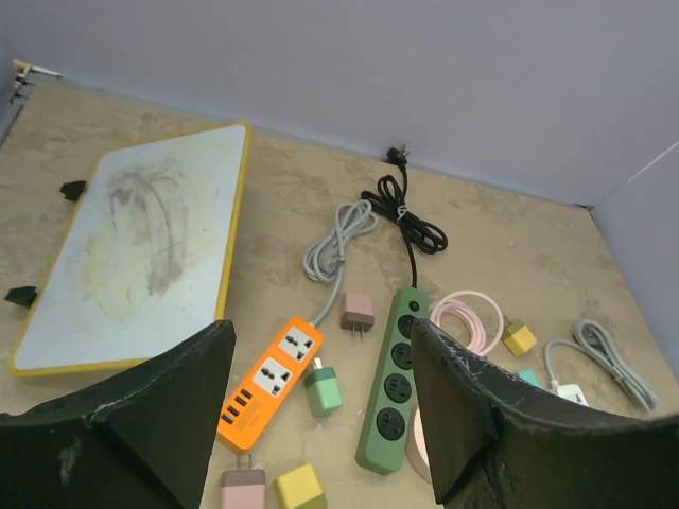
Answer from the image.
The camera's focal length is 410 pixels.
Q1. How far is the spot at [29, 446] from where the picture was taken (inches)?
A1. ~1.9 in.

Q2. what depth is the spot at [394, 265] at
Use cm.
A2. ~65.1 cm.

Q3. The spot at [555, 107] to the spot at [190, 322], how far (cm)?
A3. ~74.1 cm.

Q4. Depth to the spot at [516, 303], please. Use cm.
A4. ~70.7 cm.

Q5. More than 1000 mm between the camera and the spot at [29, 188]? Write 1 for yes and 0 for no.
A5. 0

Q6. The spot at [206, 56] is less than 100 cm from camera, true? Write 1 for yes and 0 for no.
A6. 1

